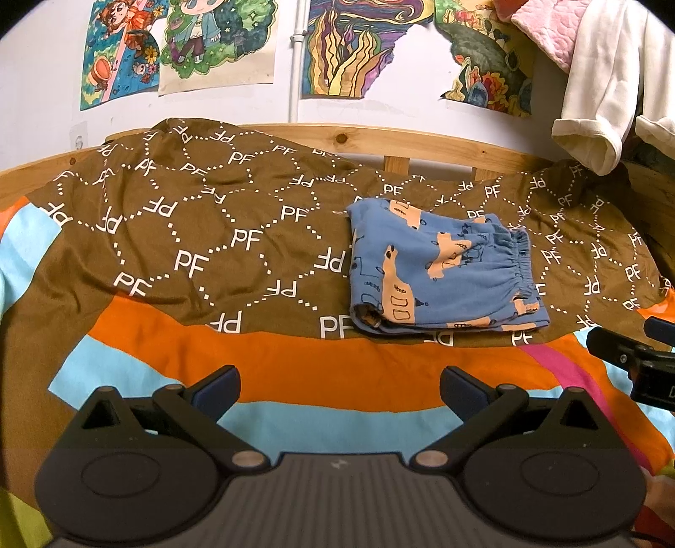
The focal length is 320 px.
Q1. For the log: distance between the wooden bed rail seen at (379, 139) and the spot at (498, 375)?
A1. approximately 18.3 inches

Q2. Estimate, in the real 3D scene, the distance from the spot at (373, 174) to the blue pants seen at (443, 269).
A2. approximately 10.9 inches

Q3. How far is it from the spot at (340, 307) over to the spot at (133, 308)?
A3. approximately 7.5 inches

Q4. What's the camera-distance offset of the wooden bed rail seen at (379, 139) beyond the blue pants seen at (443, 269)?
A4. approximately 8.7 inches

Q5. the depth at the spot at (148, 327)?
A5. approximately 8.5 inches

Q6. Let me know the depth of the spot at (373, 174).
A6. approximately 20.3 inches

Q7. In this picture, how far from the camera is the spot at (340, 307)?
A7. approximately 11.9 inches

Q8. Distance from the spot at (148, 327) to the spot at (84, 373)?
A8. approximately 3.0 inches

